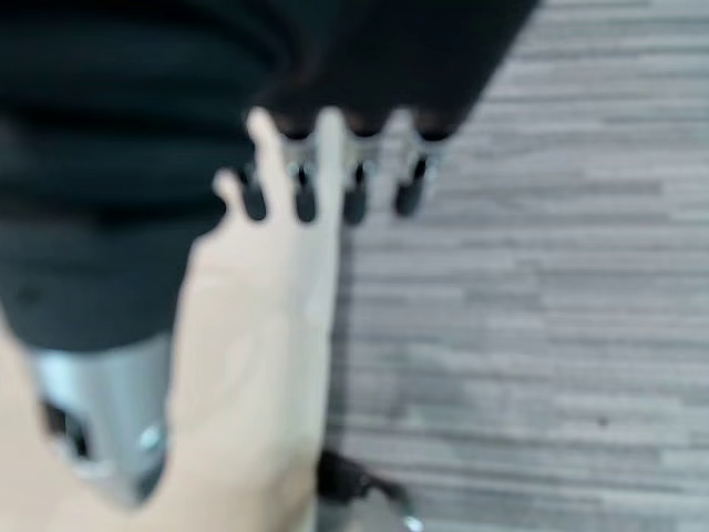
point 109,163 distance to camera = 6.3 centimetres
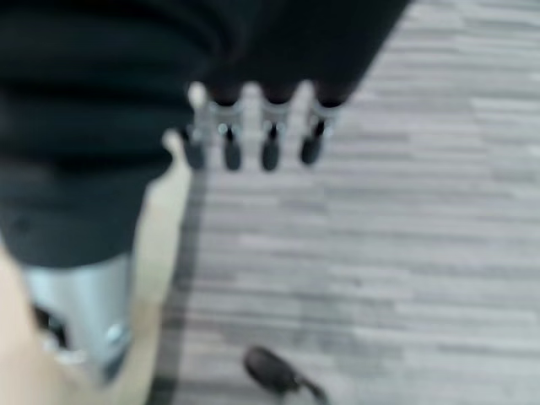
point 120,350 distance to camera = 15.0 centimetres
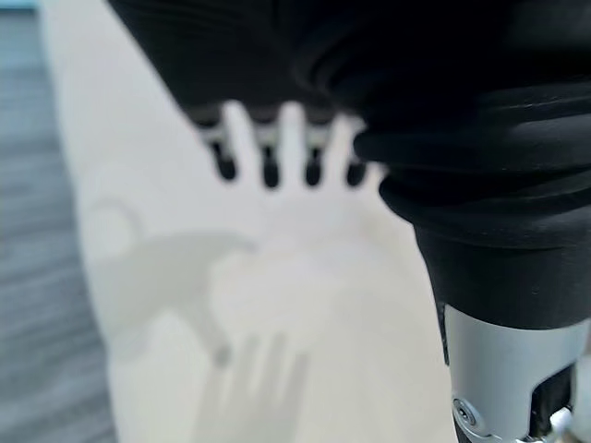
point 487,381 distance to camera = 9.8 centimetres
